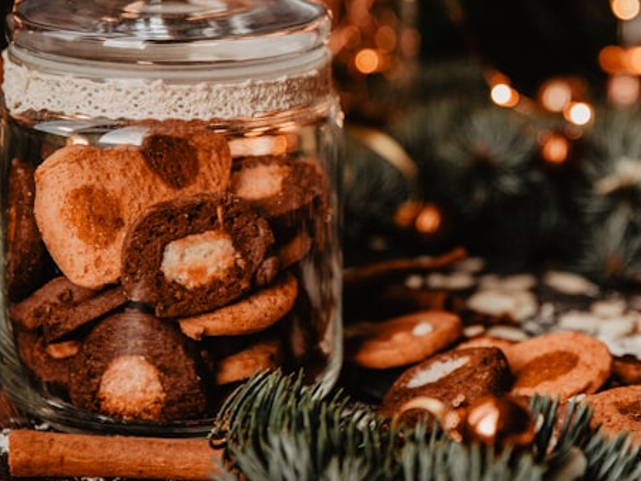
Is the round cookie located at (118, 194) more distant from the camera than 41in?
no
In this photo, does the cinnamon stick located at (110, 457) lie less than 60in from the point the shot was taken from?
yes
How far away from the viewer does the point at (287, 212) sit? Use a full sentence.
From the viewpoint of this photo, the point at (287, 212) is 27.3in away.
The point at (586, 293) is how far from the camera? Use a full sentence.
The picture puts the point at (586, 293) at a depth of 33.4in.
The point at (150, 69): less than 10in from camera?
no
